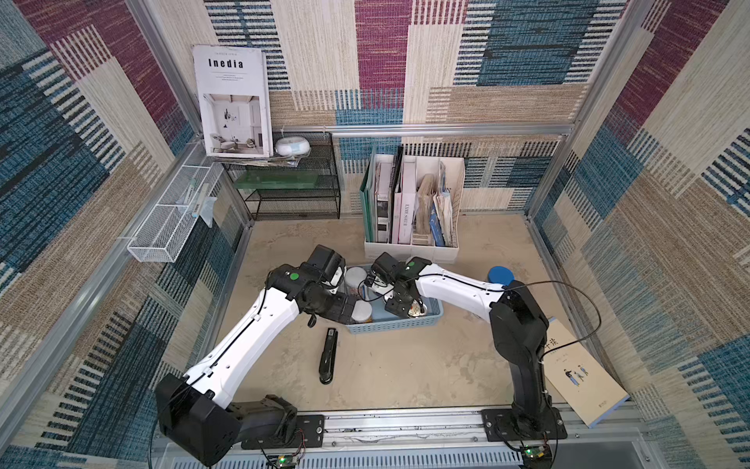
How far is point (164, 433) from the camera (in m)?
0.426
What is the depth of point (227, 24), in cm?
74.0
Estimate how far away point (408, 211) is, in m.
0.977
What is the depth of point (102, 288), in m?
0.584
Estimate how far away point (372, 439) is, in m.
0.738
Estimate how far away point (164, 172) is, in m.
0.793
